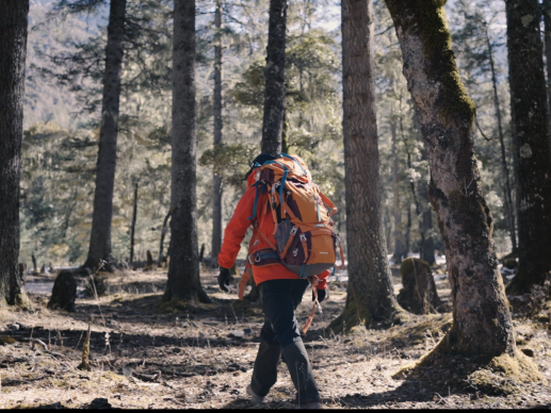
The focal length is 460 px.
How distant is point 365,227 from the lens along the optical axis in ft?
24.5

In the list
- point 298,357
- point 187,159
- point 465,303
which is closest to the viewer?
point 298,357

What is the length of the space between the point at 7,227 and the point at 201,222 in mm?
28838

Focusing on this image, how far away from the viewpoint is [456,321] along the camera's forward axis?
14.4 feet

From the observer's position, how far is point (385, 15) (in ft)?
48.9

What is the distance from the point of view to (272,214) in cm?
373

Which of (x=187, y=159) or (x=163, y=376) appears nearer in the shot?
(x=163, y=376)

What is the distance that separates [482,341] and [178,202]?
6869 millimetres

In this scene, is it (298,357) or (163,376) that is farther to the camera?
(163,376)

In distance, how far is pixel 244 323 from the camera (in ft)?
29.3

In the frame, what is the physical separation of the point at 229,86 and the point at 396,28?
70.8ft

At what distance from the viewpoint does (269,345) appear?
3.86m

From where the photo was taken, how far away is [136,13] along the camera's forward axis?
19.1 m

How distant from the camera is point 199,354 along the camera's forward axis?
608 cm

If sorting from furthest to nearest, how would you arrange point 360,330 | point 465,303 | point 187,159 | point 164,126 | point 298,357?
point 164,126
point 187,159
point 360,330
point 465,303
point 298,357

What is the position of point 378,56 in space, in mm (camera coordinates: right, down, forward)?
(4644, -6742, 20973)

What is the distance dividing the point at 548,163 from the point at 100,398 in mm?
6940

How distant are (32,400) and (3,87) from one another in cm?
554

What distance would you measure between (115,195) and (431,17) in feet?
87.8

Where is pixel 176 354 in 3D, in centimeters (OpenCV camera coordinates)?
(-129, 193, 600)

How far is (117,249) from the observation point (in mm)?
31230

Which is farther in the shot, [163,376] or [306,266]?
[163,376]

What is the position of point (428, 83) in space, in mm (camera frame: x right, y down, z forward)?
(1429, -1148, 4359)
